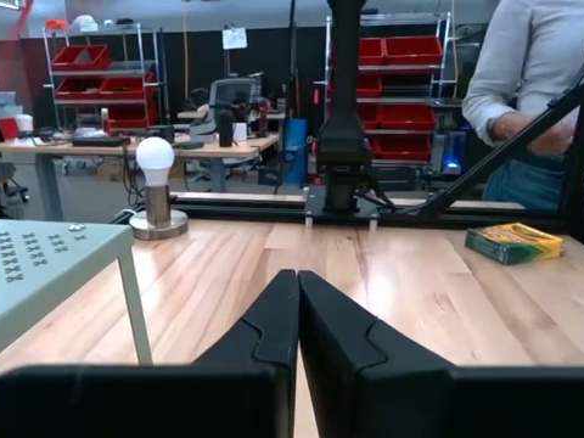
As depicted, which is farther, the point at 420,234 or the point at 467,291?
the point at 420,234

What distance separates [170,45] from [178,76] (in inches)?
13.42

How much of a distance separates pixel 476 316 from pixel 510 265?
0.163 m

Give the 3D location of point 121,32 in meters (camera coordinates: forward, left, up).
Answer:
(4.290, 1.925, 2.102)

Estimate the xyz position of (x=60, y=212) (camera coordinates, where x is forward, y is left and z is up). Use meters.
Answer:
(2.605, 1.607, 0.047)

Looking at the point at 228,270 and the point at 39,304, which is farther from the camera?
the point at 228,270

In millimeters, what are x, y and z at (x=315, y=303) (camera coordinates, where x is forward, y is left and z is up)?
(83, -5, -18)

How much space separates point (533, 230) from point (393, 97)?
3.517m

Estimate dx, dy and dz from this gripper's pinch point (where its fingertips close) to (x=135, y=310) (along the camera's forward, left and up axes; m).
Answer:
(0.124, 0.098, -0.036)

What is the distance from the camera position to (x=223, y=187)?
2.387 meters

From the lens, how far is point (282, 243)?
0.607 m

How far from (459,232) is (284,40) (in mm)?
4044

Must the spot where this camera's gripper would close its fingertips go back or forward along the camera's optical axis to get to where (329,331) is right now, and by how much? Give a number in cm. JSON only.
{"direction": "back", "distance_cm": 3.8}

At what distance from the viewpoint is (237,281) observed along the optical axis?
48.6 cm

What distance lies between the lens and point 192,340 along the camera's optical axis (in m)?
0.371

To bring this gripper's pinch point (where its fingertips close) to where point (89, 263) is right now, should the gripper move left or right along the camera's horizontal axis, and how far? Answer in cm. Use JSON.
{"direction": "left", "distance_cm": 10.1}

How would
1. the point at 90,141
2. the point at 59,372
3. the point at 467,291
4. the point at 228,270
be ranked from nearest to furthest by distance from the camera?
1. the point at 59,372
2. the point at 467,291
3. the point at 228,270
4. the point at 90,141

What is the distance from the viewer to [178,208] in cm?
72.0

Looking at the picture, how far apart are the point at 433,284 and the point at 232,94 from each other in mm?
2404

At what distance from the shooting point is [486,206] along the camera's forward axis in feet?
2.398

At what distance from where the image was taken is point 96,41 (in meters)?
4.356

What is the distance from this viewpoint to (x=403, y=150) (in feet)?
13.000

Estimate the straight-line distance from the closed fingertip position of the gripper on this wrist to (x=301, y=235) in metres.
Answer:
0.532

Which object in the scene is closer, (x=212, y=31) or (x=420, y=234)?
(x=420, y=234)

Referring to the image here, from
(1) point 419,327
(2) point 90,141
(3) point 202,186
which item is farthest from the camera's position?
(3) point 202,186

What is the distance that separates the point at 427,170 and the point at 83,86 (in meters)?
3.862

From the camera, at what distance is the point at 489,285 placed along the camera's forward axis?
489 millimetres
